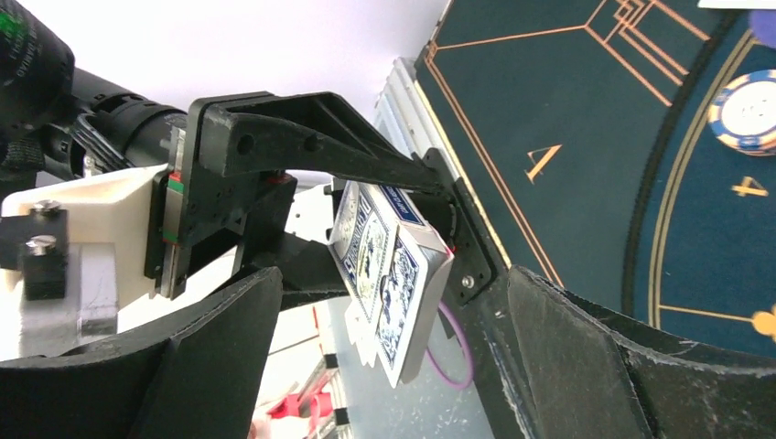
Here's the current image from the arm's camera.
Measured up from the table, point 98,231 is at 31.2cm.
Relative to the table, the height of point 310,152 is 24.1cm.
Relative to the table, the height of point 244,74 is 22.3cm.
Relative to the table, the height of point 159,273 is 29.6cm.
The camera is 28.6cm above the table.
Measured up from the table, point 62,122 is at 33.7cm.
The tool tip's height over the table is 21.8cm.
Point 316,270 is 21.8cm above the table.
